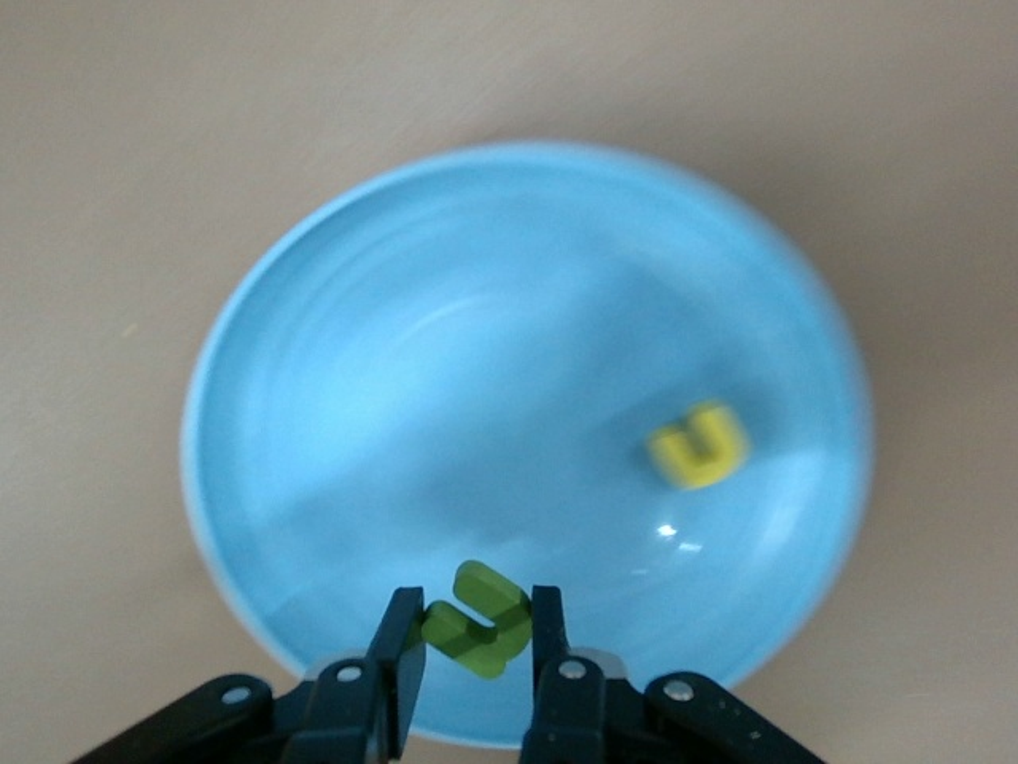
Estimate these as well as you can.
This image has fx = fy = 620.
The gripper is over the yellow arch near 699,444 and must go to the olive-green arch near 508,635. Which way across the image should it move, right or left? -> left
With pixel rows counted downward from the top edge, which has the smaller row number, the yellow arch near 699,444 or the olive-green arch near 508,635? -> the yellow arch
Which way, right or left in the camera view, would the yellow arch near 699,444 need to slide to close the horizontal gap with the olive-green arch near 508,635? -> left
